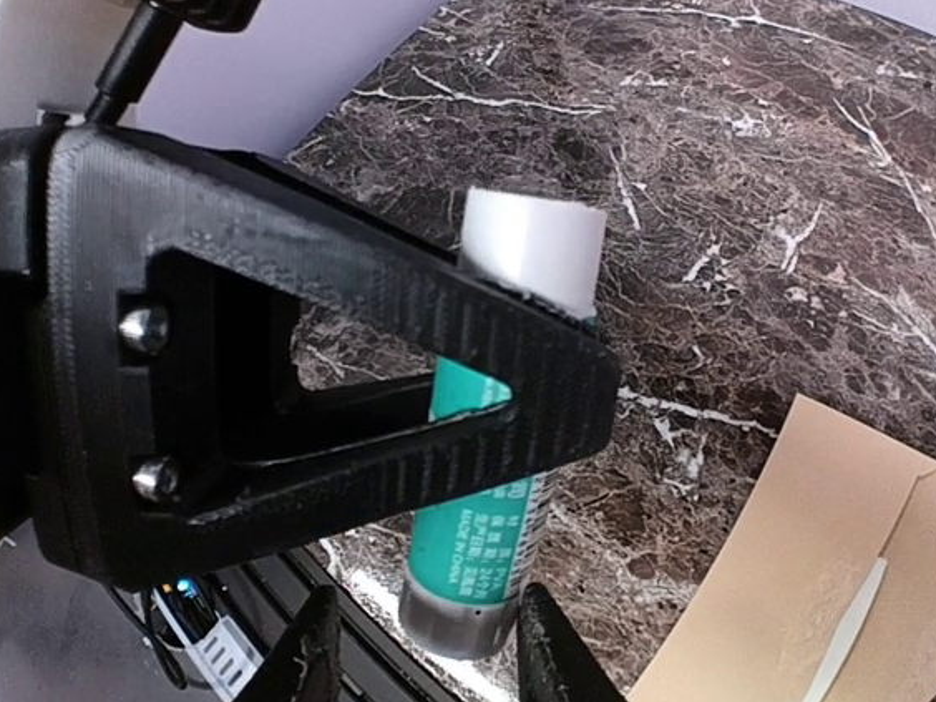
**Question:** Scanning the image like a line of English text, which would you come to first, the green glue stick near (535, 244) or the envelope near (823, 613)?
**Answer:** The green glue stick.

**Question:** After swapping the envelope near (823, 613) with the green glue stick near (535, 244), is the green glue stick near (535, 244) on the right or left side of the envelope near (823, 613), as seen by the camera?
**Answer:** Right.

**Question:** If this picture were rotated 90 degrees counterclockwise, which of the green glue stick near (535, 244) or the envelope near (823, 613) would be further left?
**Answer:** The green glue stick.

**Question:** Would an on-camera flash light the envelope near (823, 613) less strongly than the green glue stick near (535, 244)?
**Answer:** Yes.

